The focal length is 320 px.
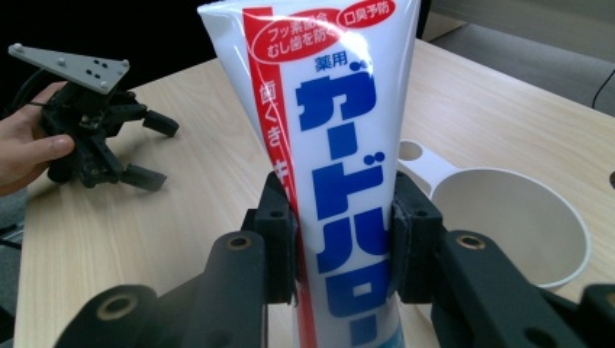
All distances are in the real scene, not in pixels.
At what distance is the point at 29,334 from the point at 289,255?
11.97 inches

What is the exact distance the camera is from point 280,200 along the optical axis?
0.08 meters

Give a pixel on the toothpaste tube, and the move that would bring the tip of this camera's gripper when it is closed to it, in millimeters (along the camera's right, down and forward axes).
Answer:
(327,145), offset (-4, -13, -34)

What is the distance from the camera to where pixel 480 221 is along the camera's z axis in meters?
0.21

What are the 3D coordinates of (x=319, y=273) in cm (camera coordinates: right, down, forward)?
(0.4, 2.7, 8.7)

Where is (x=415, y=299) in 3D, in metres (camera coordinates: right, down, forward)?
(0.028, 0.033, 0.081)

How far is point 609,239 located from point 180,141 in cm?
44.8

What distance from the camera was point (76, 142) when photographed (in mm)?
301

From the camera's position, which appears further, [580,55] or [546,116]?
[580,55]

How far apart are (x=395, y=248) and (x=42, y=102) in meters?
0.35

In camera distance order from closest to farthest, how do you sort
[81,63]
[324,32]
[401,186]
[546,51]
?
[324,32], [401,186], [81,63], [546,51]

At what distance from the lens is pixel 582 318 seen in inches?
2.28

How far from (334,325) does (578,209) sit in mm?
289

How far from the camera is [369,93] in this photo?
7.5cm

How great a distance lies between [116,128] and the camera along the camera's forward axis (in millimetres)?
380

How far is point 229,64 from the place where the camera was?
0.252ft

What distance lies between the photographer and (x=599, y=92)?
1105mm

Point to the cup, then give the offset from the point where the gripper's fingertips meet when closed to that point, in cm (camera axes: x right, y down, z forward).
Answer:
[508, 218], offset (11.8, 2.2, 8.5)

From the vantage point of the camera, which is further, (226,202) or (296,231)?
(226,202)
